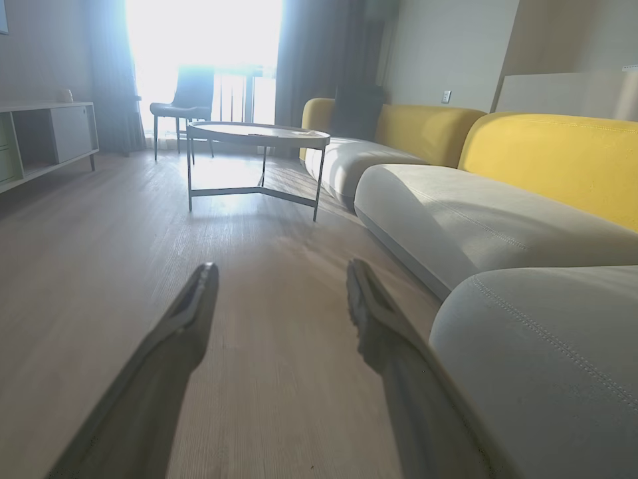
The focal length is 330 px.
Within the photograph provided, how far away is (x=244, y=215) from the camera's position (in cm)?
175.3

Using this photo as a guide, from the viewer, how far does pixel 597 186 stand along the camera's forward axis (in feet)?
3.944

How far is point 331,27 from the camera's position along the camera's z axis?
345.6 centimetres

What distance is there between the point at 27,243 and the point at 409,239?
5.071 ft

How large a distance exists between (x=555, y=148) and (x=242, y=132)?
134.2 cm

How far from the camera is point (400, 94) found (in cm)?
324.8

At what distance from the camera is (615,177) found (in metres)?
1.154

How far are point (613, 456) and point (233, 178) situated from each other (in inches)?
90.92

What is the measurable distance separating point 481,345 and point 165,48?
3.731 m

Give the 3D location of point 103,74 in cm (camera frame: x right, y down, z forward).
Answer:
(-198.3, -152.4, 274.3)

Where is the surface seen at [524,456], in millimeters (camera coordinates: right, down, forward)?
(311, 330, 516)

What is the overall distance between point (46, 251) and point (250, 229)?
0.846 meters

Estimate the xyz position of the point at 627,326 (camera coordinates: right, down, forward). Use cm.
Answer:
(45.4, 12.9, 50.5)

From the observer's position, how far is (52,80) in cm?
225.1

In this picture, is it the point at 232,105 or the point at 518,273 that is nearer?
the point at 518,273

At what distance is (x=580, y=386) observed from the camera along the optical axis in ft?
1.499

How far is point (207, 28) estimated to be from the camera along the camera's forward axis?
3133mm

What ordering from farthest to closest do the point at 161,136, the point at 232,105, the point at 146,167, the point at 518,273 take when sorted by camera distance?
the point at 232,105 > the point at 161,136 > the point at 146,167 > the point at 518,273

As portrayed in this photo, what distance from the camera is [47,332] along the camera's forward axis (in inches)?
32.14

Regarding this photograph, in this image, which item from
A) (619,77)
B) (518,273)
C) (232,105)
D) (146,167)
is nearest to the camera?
(518,273)

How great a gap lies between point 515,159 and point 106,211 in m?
2.004

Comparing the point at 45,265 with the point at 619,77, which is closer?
the point at 45,265

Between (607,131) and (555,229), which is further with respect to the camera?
(607,131)
